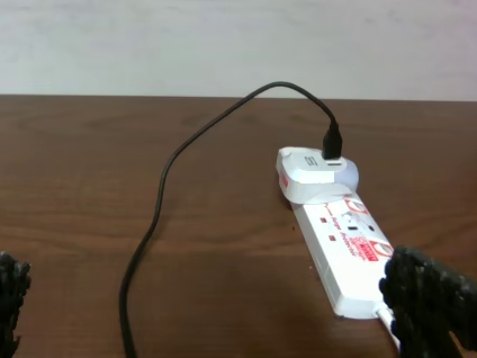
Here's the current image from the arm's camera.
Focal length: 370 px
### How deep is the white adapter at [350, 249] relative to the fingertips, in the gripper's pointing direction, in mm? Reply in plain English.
In the gripper's forward direction, the gap from the tips to the white adapter at [350, 249] measures 164 mm.

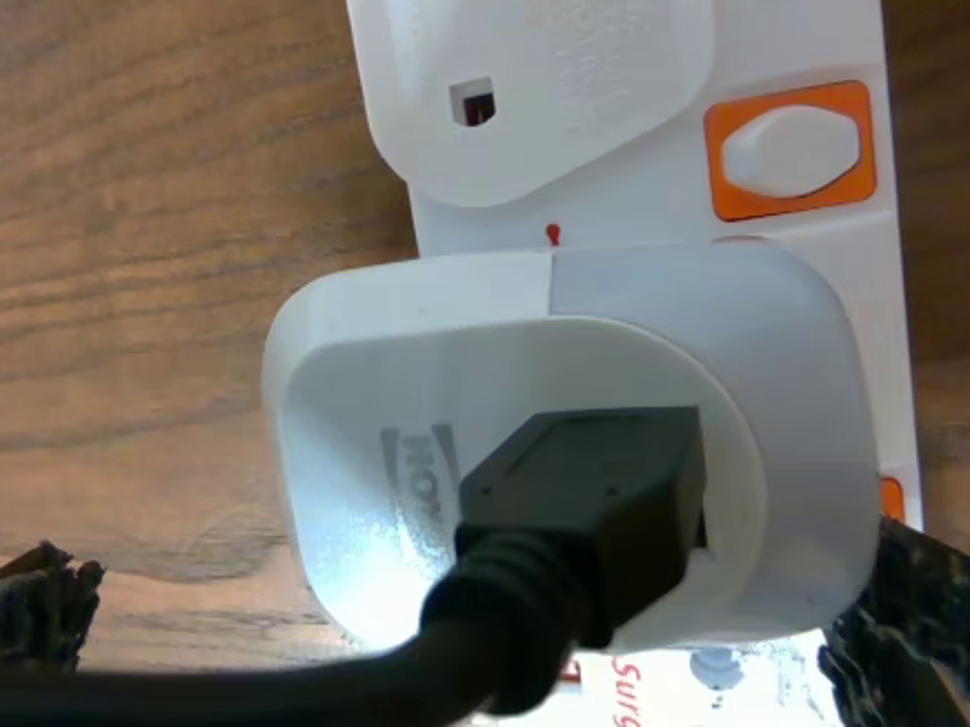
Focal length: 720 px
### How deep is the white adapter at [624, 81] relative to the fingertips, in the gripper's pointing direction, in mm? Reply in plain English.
In the gripper's forward direction, the gap from the tips to the white adapter at [624, 81] measures 26 mm.

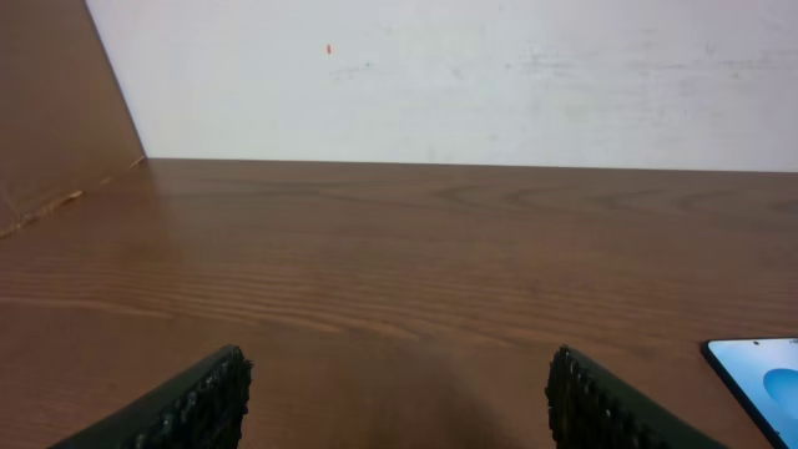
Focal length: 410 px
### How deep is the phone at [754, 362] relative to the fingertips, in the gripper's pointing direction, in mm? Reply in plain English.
In the gripper's forward direction, the gap from the tips to the phone at [754, 362] measures 139 mm.

